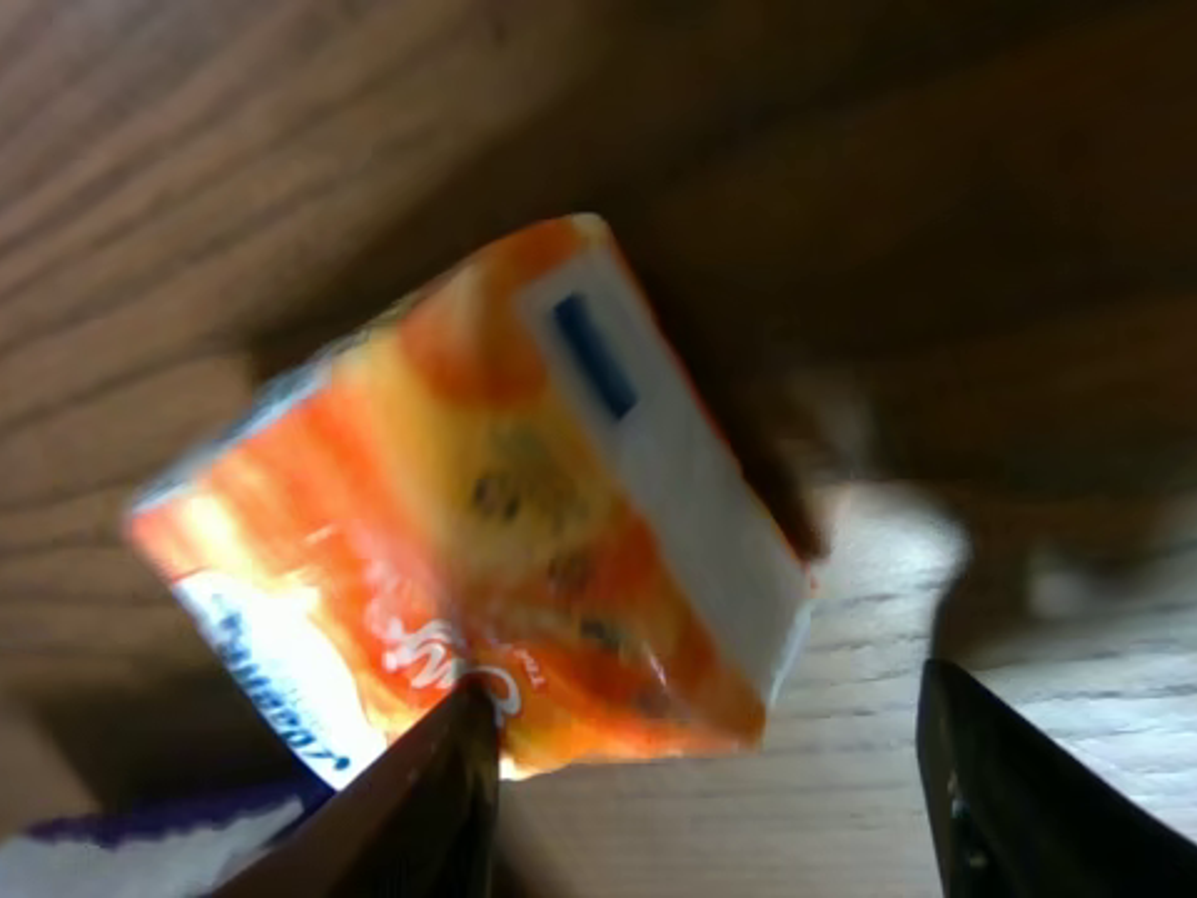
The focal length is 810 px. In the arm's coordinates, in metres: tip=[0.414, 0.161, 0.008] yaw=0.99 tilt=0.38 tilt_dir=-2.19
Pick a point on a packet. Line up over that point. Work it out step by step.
Packet: pixel (472, 510)
Going straight down, the gripper lands at: (729, 656)
Error right in the picture ~ -0.017 m
Error up in the picture ~ 0.033 m
Picture right, in the arm's axes = (cos(yaw), sin(yaw)) = (cos(0.99), sin(0.99)) = (0.549, 0.836)
Picture up, in the arm's axes = (-sin(yaw), cos(yaw)) = (-0.836, 0.549)
Move = error right * picture right + error up * picture up = -0.017 * (0.549, 0.836) + 0.033 * (-0.836, 0.549) = (-0.037, 0.004) m
New position = tip + move = (0.414, 0.161) + (-0.037, 0.004) = (0.377, 0.165) m
Distance to move = sqrt((-0.037)**2 + 0.004**2) = 0.037 m
Already lined up (within 0.02 m)? 0.037 >= 0.02, so no
